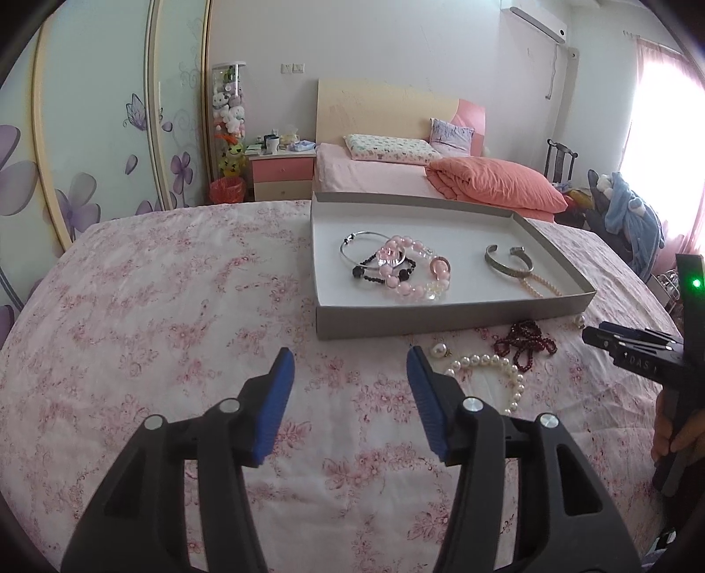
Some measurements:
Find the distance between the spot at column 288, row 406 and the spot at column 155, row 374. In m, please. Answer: roughly 0.106 meters
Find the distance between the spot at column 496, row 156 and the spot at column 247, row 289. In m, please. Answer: roughly 2.909 meters
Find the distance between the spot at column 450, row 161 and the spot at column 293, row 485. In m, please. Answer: roughly 1.485 meters
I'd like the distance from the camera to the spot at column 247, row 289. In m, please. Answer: roughly 0.236 meters
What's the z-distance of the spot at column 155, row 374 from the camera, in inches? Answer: roughly 6.1 inches
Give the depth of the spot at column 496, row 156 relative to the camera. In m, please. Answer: roughly 2.260 meters
